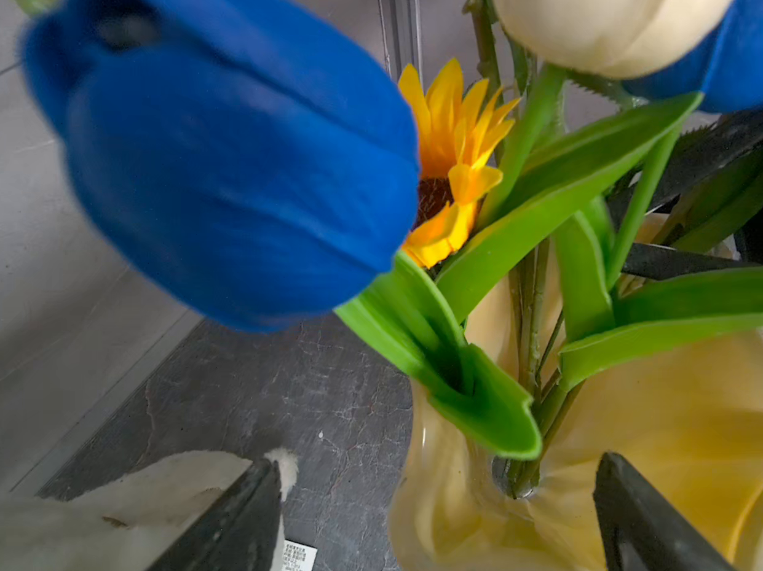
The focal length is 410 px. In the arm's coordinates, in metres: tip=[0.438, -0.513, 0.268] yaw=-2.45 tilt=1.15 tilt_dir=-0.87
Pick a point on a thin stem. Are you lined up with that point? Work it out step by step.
Thin stem: at (623, 240)
Going straight down, the gripper lands at: (446, 565)
Offset right in the picture ≈ 0.053 m
Offset up in the picture ≈ 0.055 m
Picture right, in the arm's axes = (cos(yaw), sin(yaw)) = (cos(-2.45), sin(-2.45)) = (-0.770, -0.638)
Picture up, in the arm's axes = (-sin(yaw), cos(yaw)) = (0.638, -0.770)
Move = offset right * picture right + offset up * picture up = 0.053 * (-0.770, -0.638) + 0.055 * (0.638, -0.770) = (-0.006, -0.076) m
Goal = tip + move = (0.438, -0.513) + (-0.006, -0.076) = (0.432, -0.589) m
Length of the move = sqrt((-0.006)^2 + (-0.076)^2) = 0.076 m
Lined up (within 0.02 m)? 0.076 >= 0.02, so no
